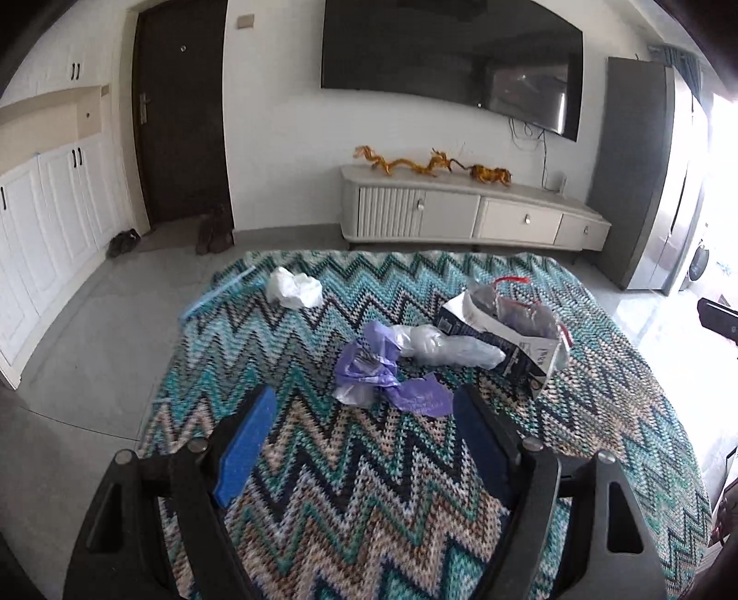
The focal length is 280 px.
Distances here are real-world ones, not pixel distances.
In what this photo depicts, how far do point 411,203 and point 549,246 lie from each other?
953mm

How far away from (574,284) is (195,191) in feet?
7.430

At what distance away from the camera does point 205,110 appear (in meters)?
1.347

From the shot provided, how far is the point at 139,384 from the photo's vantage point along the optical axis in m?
0.720

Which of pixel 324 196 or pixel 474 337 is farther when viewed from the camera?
pixel 324 196

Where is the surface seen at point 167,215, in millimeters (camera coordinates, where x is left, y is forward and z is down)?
(1589, 1774, -771)

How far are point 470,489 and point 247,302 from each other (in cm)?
29.1

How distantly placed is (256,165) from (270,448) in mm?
1402

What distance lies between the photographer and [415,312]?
0.318 m

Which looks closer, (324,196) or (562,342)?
(562,342)

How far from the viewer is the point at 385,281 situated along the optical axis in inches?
14.25

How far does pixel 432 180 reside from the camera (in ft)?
3.811

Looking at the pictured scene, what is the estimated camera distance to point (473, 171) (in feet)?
4.230

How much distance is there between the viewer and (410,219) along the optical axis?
122.2 centimetres

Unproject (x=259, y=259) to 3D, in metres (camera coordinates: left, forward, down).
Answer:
(0.151, 0.383, -0.075)

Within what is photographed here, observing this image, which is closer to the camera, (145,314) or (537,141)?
(145,314)

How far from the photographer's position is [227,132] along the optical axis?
3.541 feet

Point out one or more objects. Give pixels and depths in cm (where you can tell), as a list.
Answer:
- white tissue [295, 289]: 29.6 cm
- crumpled purple plastic bag [369, 369]: 20.9 cm
- clear plastic wrap [457, 351]
- zigzag knitted cloth [351, 499]: 16.0 cm
- clear red-stringed bag [517, 309]
- blue strip [205, 299]: 29.8 cm
